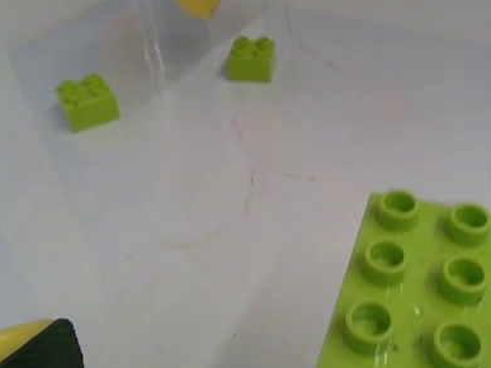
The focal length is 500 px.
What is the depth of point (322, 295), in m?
0.23
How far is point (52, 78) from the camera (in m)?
0.38
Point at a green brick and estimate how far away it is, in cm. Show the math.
Position in the image: (249, 62)
Opposite edges: (227, 59), (274, 59)
Span in pixels = 274 − 227 = 47 px
True span ≈ 3.4 cm
Distance = focal length × true span ÷ span in pixels = 500 × 3.4 ÷ 47 = 36.2 cm
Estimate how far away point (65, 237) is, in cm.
25.3
